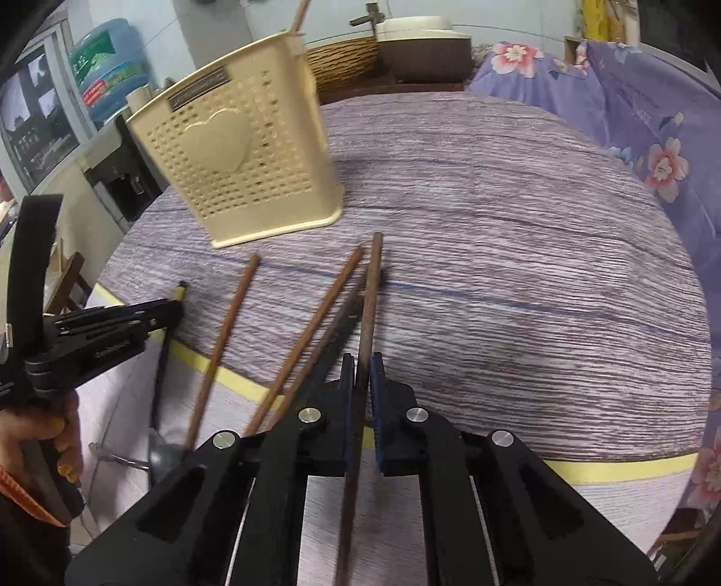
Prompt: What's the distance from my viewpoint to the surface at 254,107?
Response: 13.9 cm.

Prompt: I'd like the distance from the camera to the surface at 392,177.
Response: 24.9 cm.

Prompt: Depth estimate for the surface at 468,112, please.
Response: 33.1 cm.

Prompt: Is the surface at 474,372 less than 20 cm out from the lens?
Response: Yes.

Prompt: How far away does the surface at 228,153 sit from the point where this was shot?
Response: 16.4 cm.

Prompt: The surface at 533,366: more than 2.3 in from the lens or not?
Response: Yes.

